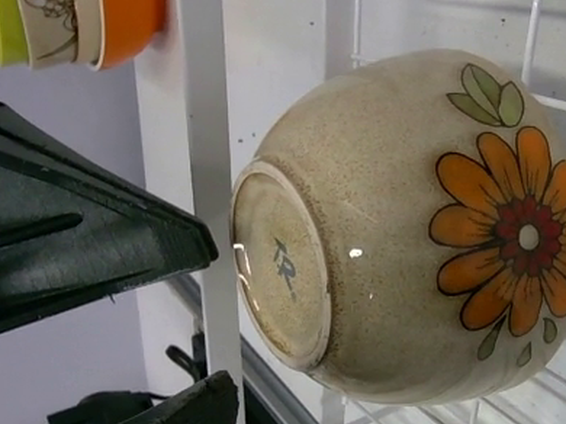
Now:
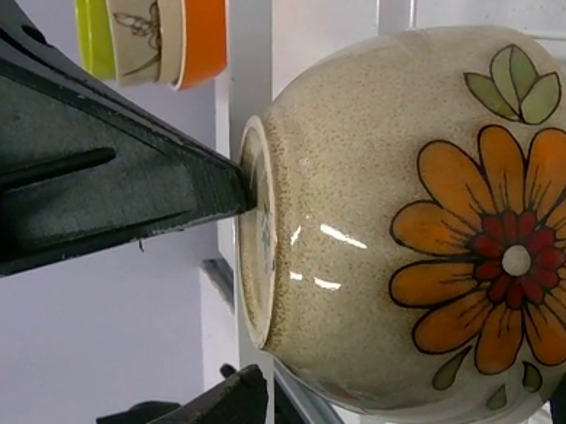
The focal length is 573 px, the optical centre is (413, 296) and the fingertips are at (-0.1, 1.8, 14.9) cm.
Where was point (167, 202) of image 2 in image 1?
[135, 260]
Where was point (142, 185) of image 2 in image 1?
[110, 245]
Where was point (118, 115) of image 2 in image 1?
[82, 184]
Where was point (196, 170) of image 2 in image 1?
[162, 231]
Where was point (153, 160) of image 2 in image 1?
[118, 223]
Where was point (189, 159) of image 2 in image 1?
[154, 221]
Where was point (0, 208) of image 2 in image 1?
out of view
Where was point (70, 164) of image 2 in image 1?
[38, 230]
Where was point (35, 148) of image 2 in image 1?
[1, 214]
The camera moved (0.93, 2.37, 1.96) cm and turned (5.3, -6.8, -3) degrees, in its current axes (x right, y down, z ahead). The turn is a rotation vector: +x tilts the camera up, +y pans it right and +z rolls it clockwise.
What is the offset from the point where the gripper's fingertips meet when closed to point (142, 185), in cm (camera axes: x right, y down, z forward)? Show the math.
Same point in image 1: (110, 245)
Lens distortion: small
Corrected for the turn = (110, 245) rotated by (-5.3, 6.8, 3) degrees = (195, 286)
Disparity in y = 286 - 185 = 101 px
Pixels from centre = 286 - 296 = -10 px
Depth = (focal length * move down - pixels from centre * move ahead) / disparity = (573 * 2.37 - (-10) * 1.96) / 101 = (1358.01 - (-19.6)) / 101 = 1377.61 / 101 = 13.6 cm
Right of the camera = (x - centre x) * depth / focal length = (142 - 413) * 13.6 / 573 = -6.4 cm
Down from the camera = (y - centre y) * depth / focal length = (185 - 296) * 13.6 / 573 = -2.6 cm
Offset = (right, down, depth) - fingertips = (-6.4, -2.6, 13.6) - (-0.1, 1.8, 14.9) = (-6.3, -4.4, -1.3) cm
Between the fingers? no
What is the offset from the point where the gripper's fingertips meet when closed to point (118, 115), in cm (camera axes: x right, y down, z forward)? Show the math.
Same point in image 1: (82, 184)
Lens distortion: small
Corrected for the turn = (82, 184) rotated by (-5.3, 6.8, 3) degrees = (176, 229)
Disparity in y = 229 - 115 = 114 px
Pixels from centre = 229 - 296 = -67 px
Depth = (focal length * move down - pixels from centre * move ahead) / disparity = (573 * 2.37 - (-67) * 1.96) / 114 = (1358.01 - (-131.32)) / 114 = 1489.33 / 114 = 13.1 cm
Right of the camera = (x - centre x) * depth / focal length = (118 - 413) * 13.1 / 573 = -6.7 cm
Down from the camera = (y - centre y) * depth / focal length = (115 - 296) * 13.1 / 573 = -4.1 cm
Offset = (right, down, depth) - fingertips = (-6.7, -4.1, 13.1) - (-0.1, 1.8, 14.9) = (-6.6, -5.9, -1.8) cm
Between the fingers? no
